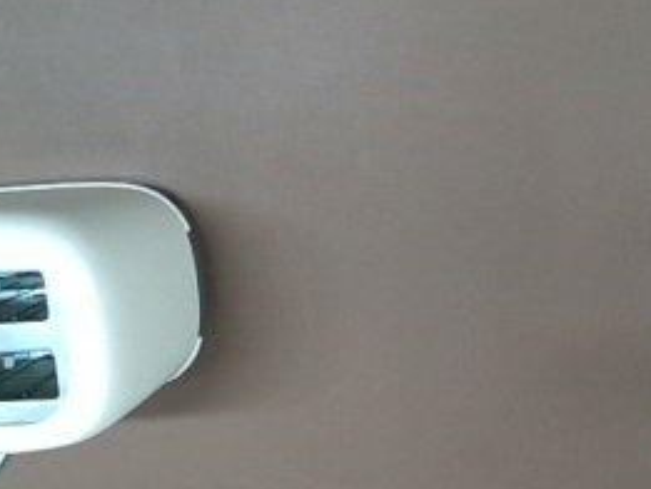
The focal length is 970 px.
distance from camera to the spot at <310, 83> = 24.6 inches
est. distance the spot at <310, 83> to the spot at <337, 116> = 1.1 inches
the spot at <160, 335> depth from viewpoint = 22.6 inches
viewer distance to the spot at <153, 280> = 22.2 inches
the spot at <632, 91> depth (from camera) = 23.3 inches
